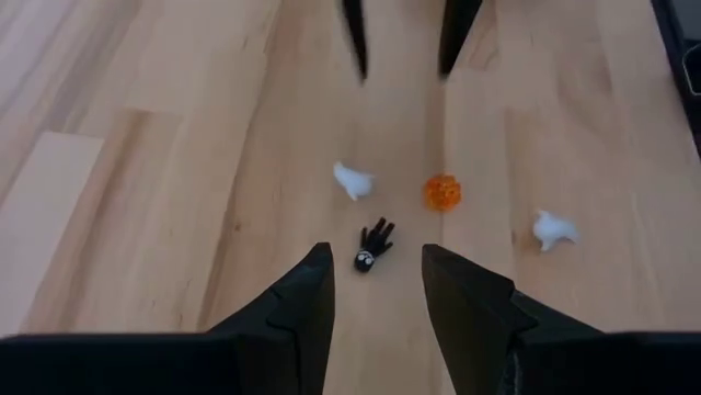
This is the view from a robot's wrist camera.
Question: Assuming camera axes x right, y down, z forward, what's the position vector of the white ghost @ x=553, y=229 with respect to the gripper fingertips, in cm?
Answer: (12.0, 0.0, 11.9)

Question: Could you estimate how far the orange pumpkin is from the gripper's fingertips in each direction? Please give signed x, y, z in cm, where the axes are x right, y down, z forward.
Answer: (4.8, -2.5, 12.4)

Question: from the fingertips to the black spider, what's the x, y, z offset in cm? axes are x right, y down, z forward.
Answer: (0.4, 0.8, 10.7)

